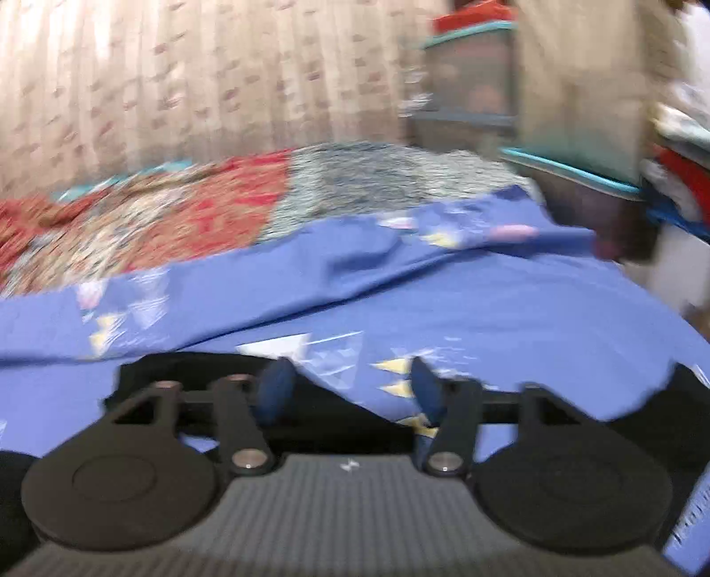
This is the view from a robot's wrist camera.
[INFO] measured distance the blue bedsheet seen at (488, 311) to the spot at (416, 137): 998 millimeters
[INFO] closest to lens, the blue bedsheet seen at (488, 311) or the spot at (246, 42): the blue bedsheet seen at (488, 311)
[INFO] camera range gap the spot at (271, 79) over the spot at (75, 239): 430 millimeters
[INFO] camera-to-spot at (211, 205) distance: 678 millimeters
